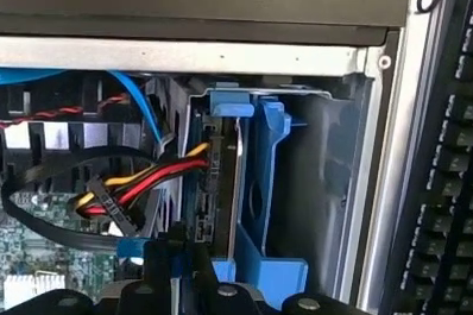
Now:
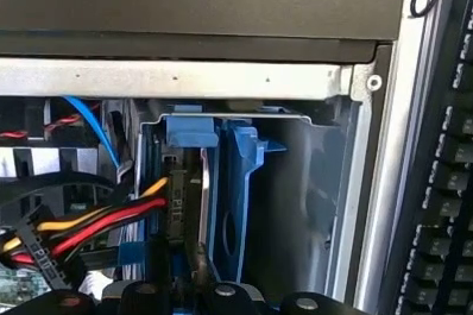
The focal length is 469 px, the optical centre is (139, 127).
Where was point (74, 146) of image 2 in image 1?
[121, 122]
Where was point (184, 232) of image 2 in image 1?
[220, 191]
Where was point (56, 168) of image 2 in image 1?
[103, 141]
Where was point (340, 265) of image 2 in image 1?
[354, 217]
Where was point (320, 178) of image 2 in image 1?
[336, 148]
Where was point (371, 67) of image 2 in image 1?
[382, 49]
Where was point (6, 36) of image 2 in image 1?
[87, 20]
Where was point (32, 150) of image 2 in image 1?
[84, 125]
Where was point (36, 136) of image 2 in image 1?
[90, 111]
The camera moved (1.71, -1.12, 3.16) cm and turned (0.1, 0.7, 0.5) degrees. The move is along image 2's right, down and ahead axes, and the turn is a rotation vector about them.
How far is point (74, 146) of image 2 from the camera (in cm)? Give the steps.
Same point in image 1: (121, 122)
Lens distortion: small
Corrected for the turn = (121, 122) rotated by (-0.1, -0.7, -0.5) degrees = (115, 123)
Disparity in x = 115 - 74 = 41 px
Pixels from centre = 115 - 139 = -24 px
Depth = (focal length · move right - pixels from centre · move ahead) / disparity = (469 · 1.71 - (-24) · 3.16) / 41 = (801.99 - (-75.84)) / 41 = 877.83 / 41 = 21.4 cm
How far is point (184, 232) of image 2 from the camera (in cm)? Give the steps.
Same point in image 1: (220, 191)
Lens distortion: small
Corrected for the turn = (220, 191) rotated by (-0.1, -0.7, -0.5) degrees = (215, 191)
Disparity in y = 191 - 232 = -41 px
Pixels from centre = 191 - 127 = 64 px
Depth = (focal length · move down - pixels from centre · move ahead) / disparity = (469 · (-1.12) - 64 · 3.16) / (-41) = (-525.28 - 202.24) / (-41) = -727.52 / (-41) = 17.7 cm
